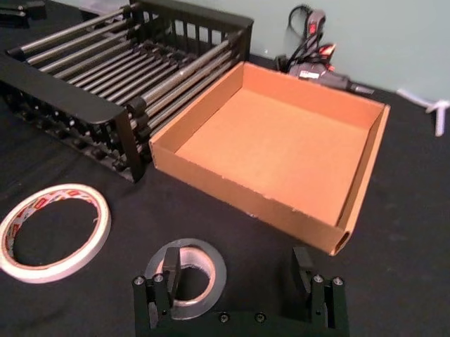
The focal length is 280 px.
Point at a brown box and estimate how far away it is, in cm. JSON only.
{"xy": [278, 145], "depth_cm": 33.2}
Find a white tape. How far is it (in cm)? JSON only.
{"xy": [60, 269], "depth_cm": 21.4}
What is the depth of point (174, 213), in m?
0.265
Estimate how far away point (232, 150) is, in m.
0.324
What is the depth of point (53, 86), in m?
0.250
